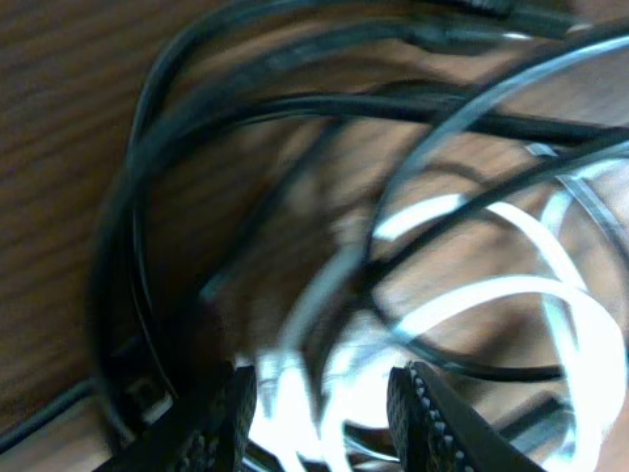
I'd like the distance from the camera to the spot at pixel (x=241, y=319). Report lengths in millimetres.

It's roughly 97 mm from the lens.

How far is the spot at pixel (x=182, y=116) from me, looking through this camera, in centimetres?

8.3 cm or so.

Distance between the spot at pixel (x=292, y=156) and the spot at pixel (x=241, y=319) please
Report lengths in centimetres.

Looks like 3.8 cm.

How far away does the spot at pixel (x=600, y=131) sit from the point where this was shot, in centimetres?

Approximately 12.4 cm.

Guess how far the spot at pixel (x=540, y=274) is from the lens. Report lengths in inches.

5.0 in from the camera.

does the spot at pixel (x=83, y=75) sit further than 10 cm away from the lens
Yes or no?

No

